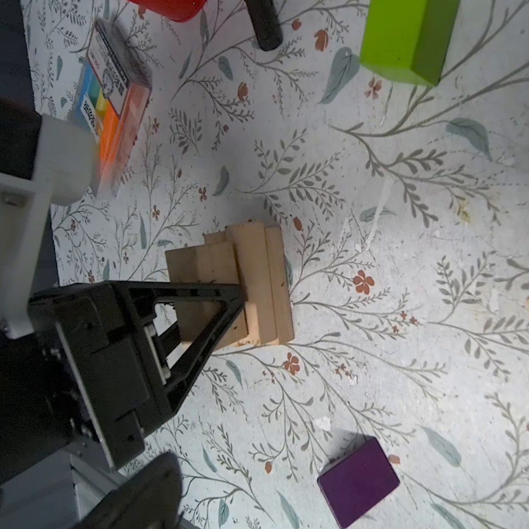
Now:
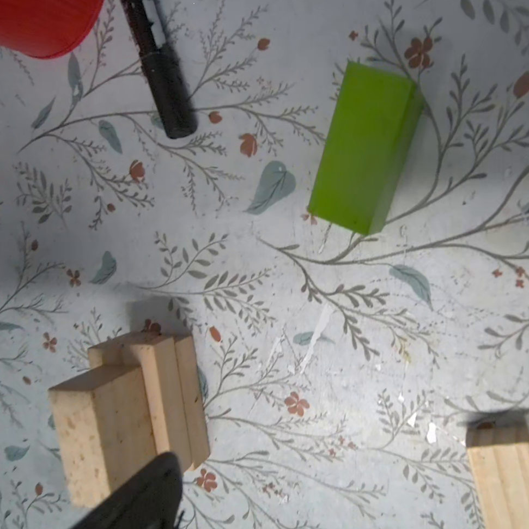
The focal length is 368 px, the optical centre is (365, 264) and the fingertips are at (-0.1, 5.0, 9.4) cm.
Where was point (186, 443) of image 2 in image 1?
[272, 319]
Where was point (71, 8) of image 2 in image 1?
out of view
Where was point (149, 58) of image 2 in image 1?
out of view
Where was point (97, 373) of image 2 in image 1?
[205, 246]
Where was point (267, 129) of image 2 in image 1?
[336, 20]
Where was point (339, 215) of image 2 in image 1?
[385, 57]
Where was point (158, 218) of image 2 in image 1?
[257, 128]
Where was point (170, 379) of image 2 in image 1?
[259, 257]
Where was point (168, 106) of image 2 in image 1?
[261, 22]
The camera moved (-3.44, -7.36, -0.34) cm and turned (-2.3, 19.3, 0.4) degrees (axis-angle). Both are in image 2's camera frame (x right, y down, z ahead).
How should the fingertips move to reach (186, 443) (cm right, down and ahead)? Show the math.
Match in image 1: (272, 319)
Lens distortion: small
With the camera's turn undone = (272, 319) rotated by (2.3, -19.3, -0.4) degrees = (123, 313)
Shift in y = 313 - 443 = -130 px
Pixels from centre = 313 - 264 = 49 px
Depth = (focal length * move down - pixels from centre * move ahead) / shift = (368 * (-7.36) - 49 * (-0.34)) / (-130) = (-2708.48 - (-16.66)) / (-130) = -2691.82 / (-130) = 20.7 cm
Right of the camera: about -10.0 cm
Down from the camera: about 9.4 cm
From the fingertips = (right, down, depth) - fingertips = (-10.0, 9.4, 20.7) - (-0.1, 5.0, 9.4) = (-9.9, 4.4, 11.3) cm
Between the fingers? no
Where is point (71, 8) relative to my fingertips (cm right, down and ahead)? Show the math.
Match in image 1: out of view, so can't triangulate
Depth by eye: about 20.2 cm
Right of the camera: about -16.2 cm
Down from the camera: about -13.2 cm
From the fingertips = (right, down, depth) - fingertips = (-16.2, -13.2, 20.2) - (-0.1, 5.0, 9.4) = (-16.1, -18.2, 10.8) cm
Between the fingers? no
